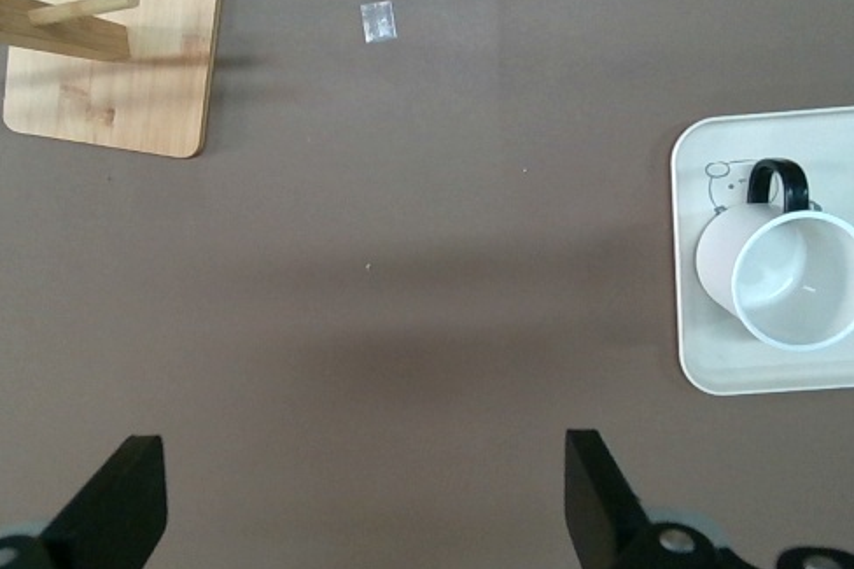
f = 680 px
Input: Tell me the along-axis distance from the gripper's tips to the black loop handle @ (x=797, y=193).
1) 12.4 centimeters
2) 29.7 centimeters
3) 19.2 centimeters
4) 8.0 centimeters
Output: 2) 29.7 centimeters
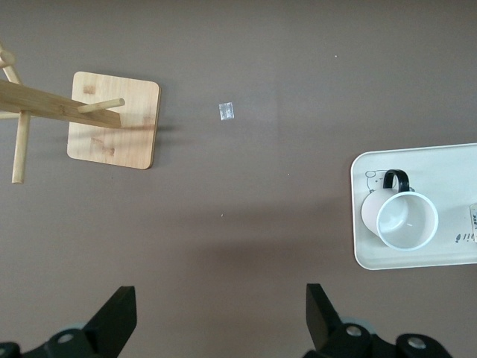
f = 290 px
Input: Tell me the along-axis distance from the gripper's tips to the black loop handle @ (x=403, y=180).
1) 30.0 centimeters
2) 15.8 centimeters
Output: 1) 30.0 centimeters
